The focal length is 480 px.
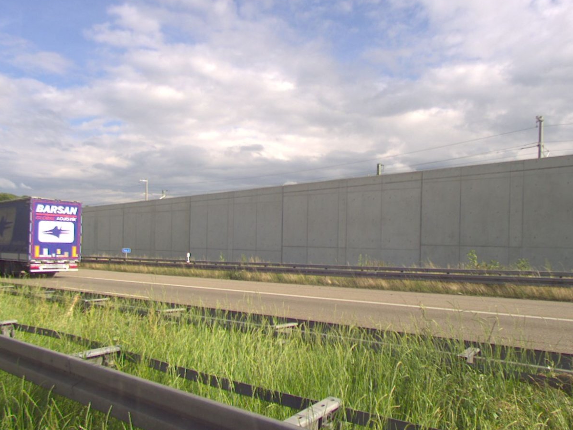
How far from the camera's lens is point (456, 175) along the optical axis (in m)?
24.7

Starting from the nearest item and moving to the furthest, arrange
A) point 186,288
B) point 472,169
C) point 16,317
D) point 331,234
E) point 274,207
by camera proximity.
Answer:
point 16,317 → point 186,288 → point 472,169 → point 331,234 → point 274,207

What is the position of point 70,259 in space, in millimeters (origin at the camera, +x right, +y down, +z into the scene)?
(-10185, 2045, 22583)

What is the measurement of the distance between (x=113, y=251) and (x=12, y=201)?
21.5 metres

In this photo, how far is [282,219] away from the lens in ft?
106

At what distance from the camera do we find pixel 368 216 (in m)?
27.9

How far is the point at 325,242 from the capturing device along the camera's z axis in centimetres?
2977

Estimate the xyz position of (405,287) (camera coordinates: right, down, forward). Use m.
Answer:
(4.98, 2.94, 19.70)

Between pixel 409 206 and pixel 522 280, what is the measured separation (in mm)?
9997

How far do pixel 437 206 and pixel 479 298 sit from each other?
30.3 ft

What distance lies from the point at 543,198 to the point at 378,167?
4453cm

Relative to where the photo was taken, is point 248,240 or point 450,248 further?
point 248,240

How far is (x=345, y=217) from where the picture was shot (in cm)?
2898

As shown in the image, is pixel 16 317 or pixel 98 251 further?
pixel 98 251

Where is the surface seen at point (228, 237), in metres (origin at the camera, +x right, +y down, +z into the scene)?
(-4.31, 1.66, 35.66)

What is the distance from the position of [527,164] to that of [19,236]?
82.7ft

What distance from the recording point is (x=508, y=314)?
38.7 feet

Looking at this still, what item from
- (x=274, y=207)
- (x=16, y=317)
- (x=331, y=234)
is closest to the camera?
(x=16, y=317)

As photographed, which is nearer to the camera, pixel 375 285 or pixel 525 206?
pixel 375 285

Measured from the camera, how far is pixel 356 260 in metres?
28.3

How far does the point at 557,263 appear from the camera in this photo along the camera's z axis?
21338mm

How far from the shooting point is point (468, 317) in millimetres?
11175

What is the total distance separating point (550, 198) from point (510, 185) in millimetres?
1891
